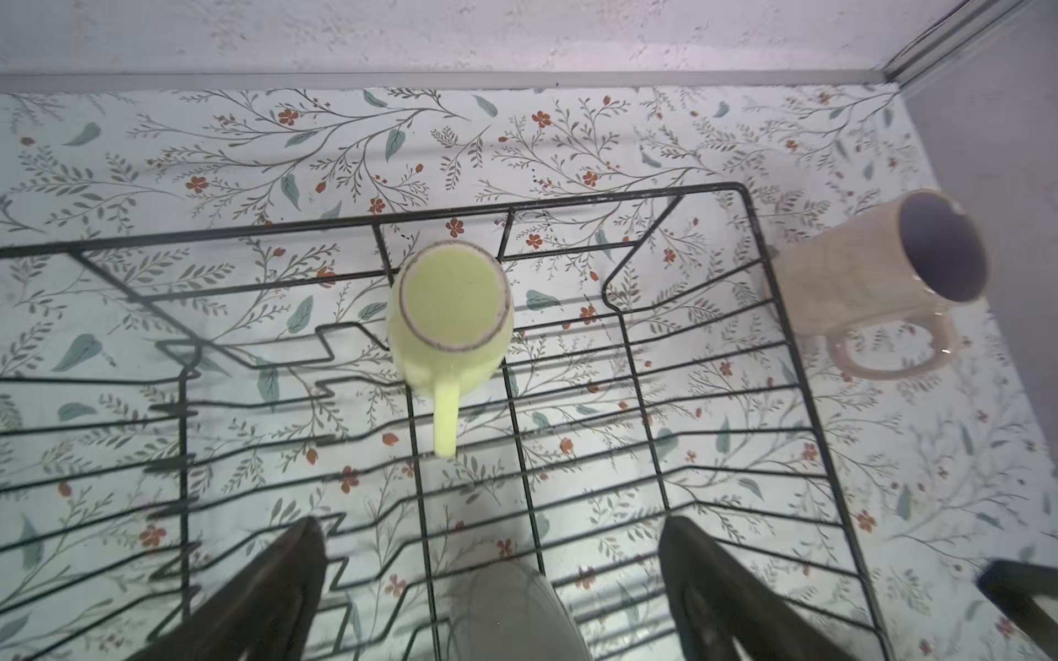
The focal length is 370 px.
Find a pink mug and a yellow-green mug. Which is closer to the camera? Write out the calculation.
Pink mug: at (898, 265), depth ≈ 26.4 cm
Yellow-green mug: at (449, 297), depth ≈ 18.2 cm
Depths: 18.2 < 26.4
Answer: yellow-green mug
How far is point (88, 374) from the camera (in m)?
0.261
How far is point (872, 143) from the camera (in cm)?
43.2
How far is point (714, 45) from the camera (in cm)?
41.9
